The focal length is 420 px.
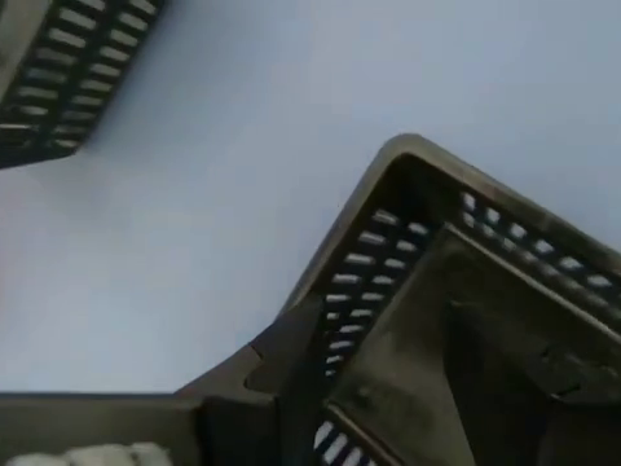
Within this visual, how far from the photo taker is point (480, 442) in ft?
0.257

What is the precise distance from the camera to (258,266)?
18.1 cm

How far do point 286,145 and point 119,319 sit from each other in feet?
0.384

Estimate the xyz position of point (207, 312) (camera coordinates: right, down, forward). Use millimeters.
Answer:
(-46, 36, 191)

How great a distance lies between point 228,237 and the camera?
7.29 inches

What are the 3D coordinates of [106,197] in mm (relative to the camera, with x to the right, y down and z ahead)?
(-96, -17, 204)

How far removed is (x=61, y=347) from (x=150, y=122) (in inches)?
4.81

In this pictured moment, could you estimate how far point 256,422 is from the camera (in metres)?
0.049

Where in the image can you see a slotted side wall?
[359, 284]

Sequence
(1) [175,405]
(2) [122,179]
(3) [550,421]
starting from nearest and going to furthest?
(1) [175,405] < (3) [550,421] < (2) [122,179]

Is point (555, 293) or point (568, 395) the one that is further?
point (555, 293)

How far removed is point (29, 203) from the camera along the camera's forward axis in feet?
0.714

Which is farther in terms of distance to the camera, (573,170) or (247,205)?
(247,205)

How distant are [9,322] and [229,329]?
124 millimetres

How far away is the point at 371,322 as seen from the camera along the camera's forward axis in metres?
0.144

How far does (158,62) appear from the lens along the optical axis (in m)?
0.189

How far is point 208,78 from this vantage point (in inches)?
7.19

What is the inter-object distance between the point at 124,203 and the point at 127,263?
28mm
